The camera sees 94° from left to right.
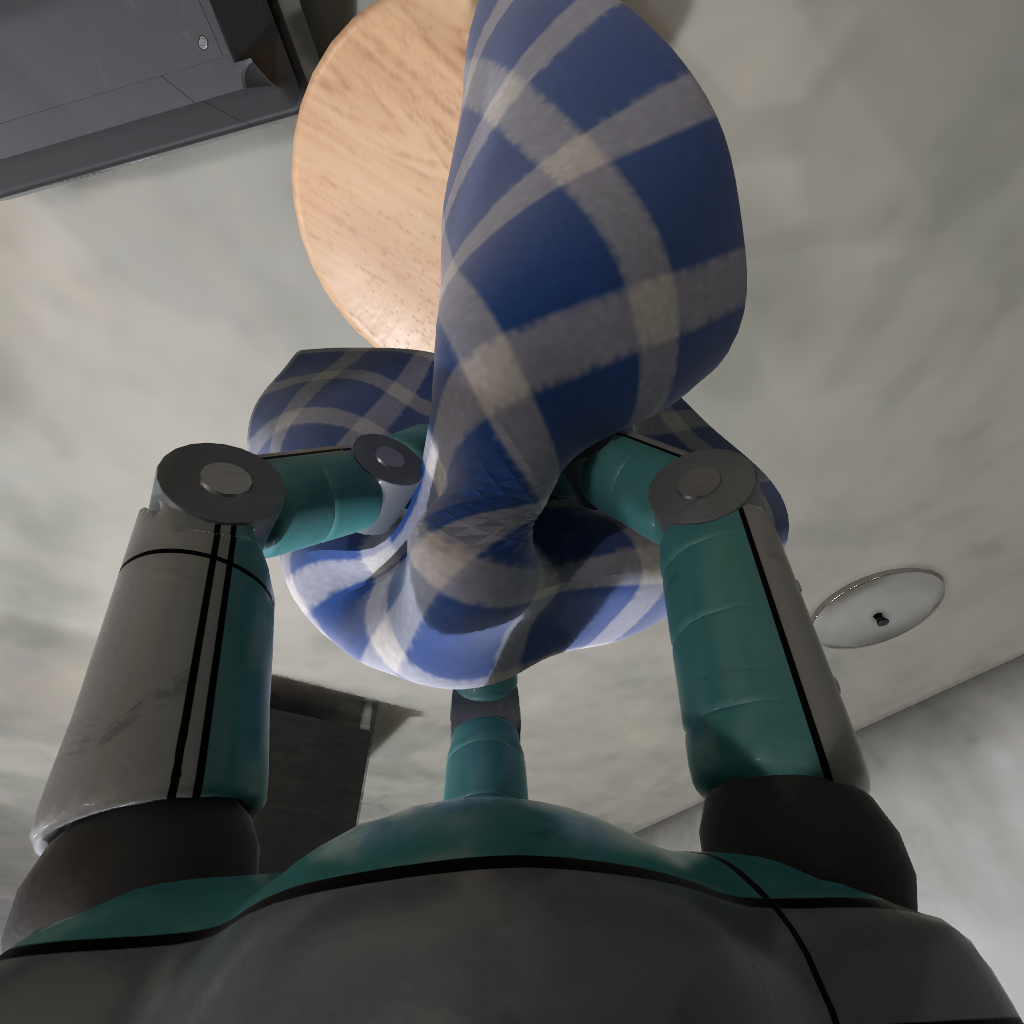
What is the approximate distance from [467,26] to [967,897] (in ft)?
8.943

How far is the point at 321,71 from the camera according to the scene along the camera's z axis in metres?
0.347

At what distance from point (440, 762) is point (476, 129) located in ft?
7.811

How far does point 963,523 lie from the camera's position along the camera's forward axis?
1.332m

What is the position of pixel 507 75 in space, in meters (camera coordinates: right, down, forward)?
(-0.001, -0.098, 0.107)

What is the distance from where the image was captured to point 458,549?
0.083 m

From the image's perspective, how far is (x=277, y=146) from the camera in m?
0.722

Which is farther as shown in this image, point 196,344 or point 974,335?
point 974,335

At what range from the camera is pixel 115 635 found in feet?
0.178

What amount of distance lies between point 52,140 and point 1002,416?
5.741 ft

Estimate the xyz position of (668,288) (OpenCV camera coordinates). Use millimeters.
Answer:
(28, -40, 86)

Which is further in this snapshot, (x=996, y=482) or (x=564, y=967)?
(x=996, y=482)

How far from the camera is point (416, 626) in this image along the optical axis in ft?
0.309

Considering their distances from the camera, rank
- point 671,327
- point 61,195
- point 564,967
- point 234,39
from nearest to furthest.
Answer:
point 564,967
point 671,327
point 234,39
point 61,195

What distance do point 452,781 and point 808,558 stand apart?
1558 millimetres

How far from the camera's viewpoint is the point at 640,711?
6.342 feet

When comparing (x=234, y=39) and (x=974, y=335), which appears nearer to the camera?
(x=234, y=39)

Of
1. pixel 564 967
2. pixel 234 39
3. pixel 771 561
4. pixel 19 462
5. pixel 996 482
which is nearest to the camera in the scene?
pixel 564 967

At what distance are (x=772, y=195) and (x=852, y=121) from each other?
0.134 metres

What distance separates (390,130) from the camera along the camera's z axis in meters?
0.371

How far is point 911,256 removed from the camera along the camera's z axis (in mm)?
873

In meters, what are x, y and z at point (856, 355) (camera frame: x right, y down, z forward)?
(0.717, -0.326, 0.992)

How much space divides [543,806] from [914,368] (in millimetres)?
1346
